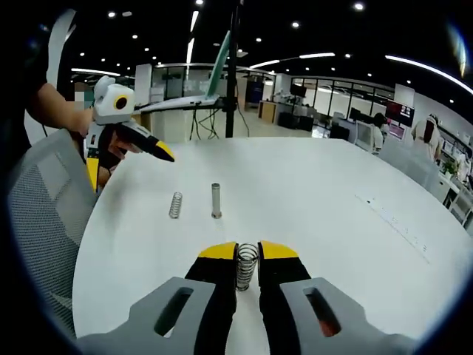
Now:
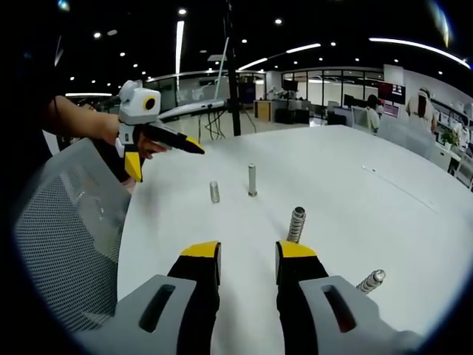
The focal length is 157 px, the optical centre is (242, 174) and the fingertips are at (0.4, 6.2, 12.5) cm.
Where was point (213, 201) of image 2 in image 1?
[172, 216]
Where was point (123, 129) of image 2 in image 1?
[92, 130]
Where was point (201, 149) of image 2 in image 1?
[171, 157]
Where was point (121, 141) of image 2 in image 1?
[87, 143]
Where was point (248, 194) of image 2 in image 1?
[211, 215]
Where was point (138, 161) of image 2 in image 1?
[96, 168]
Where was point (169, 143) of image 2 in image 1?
[140, 145]
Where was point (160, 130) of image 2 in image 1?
[132, 131]
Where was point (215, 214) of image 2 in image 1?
[172, 230]
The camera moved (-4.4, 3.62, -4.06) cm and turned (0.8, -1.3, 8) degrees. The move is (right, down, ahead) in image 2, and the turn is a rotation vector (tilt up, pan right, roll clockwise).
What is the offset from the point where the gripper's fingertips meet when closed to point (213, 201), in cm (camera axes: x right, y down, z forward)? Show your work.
Same point in image 1: (172, 216)
Lens distortion: too large to triangulate
Estimated depth ≈ 26.5 cm
Right of the camera ≈ -5.0 cm
Down from the camera ≈ 4.7 cm
From the fingertips = (right, down, depth) - fingertips = (-5.0, 4.7, 26.5) - (0.4, 6.2, 12.5) = (-5.4, -1.5, 14.0) cm
Between the fingers? no
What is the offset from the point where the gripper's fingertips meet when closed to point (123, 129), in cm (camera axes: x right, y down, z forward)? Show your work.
Same point in image 1: (92, 130)
Lens distortion: too large to triangulate
Estimated depth ≈ 20.3 cm
Right of the camera ≈ -20.4 cm
Down from the camera ≈ -7.6 cm
From the fingertips = (right, down, depth) - fingertips = (-20.4, -7.6, 20.3) - (0.4, 6.2, 12.5) = (-20.8, -13.8, 7.8) cm
Between the fingers? no
